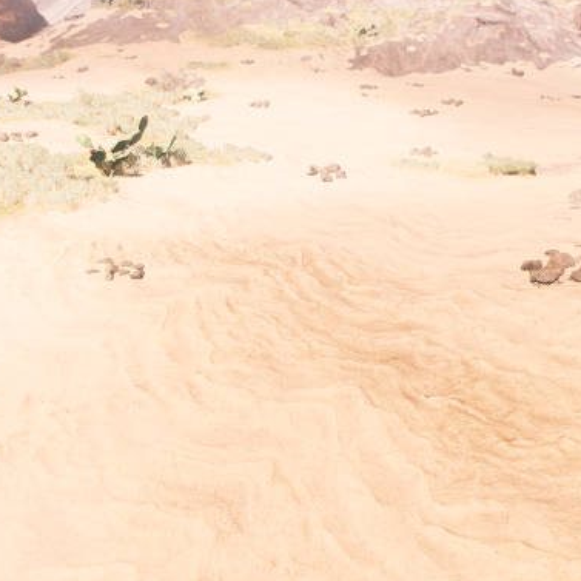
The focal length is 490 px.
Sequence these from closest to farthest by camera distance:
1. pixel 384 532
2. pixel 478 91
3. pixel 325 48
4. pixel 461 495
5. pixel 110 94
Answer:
pixel 384 532
pixel 461 495
pixel 110 94
pixel 478 91
pixel 325 48

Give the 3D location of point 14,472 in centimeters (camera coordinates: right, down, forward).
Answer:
(-119, 78, 209)

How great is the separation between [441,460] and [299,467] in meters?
0.64

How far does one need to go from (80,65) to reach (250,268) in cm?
1511

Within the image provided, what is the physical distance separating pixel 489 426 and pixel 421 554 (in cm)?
79

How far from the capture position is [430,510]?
2005mm

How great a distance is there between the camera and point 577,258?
3.64 metres

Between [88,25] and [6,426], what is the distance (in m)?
20.0

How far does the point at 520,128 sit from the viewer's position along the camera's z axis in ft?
34.4

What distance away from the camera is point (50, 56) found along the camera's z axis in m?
16.8

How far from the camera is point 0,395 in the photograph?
252 centimetres

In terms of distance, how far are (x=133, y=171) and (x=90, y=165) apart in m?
0.72

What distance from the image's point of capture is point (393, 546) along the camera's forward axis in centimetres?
186

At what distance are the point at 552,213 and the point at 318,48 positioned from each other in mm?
15210

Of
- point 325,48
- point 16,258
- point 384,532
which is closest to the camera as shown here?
point 384,532

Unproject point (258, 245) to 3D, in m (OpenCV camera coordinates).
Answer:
(-0.30, -0.40, 4.40)

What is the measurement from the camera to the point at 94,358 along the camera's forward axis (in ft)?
9.27

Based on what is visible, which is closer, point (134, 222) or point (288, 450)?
point (288, 450)

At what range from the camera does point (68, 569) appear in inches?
68.0

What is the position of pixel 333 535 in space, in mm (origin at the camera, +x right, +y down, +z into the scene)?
(162, 937, 1892)

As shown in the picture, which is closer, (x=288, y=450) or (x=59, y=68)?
(x=288, y=450)

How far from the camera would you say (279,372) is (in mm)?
2836

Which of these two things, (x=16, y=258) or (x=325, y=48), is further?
(x=325, y=48)
